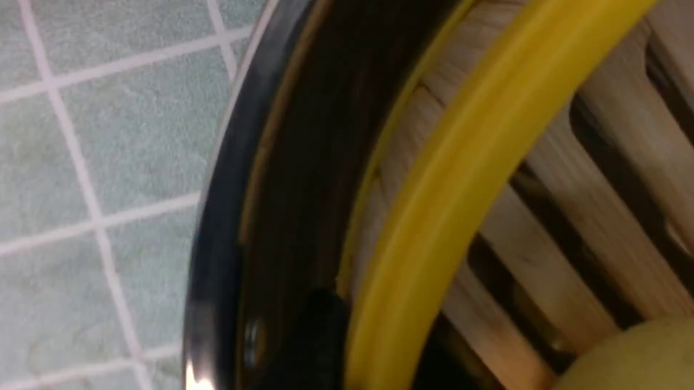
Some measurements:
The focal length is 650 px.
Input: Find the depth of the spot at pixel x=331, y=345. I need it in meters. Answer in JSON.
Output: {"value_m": 0.094}
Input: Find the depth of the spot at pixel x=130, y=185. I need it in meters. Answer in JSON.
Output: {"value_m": 0.158}
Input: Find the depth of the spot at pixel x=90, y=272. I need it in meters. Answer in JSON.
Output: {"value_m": 0.162}
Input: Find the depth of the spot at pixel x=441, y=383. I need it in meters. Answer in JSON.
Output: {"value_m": 0.084}
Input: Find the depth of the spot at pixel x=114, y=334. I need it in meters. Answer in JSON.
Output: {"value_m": 0.165}
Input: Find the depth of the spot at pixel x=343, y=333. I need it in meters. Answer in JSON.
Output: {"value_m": 0.099}
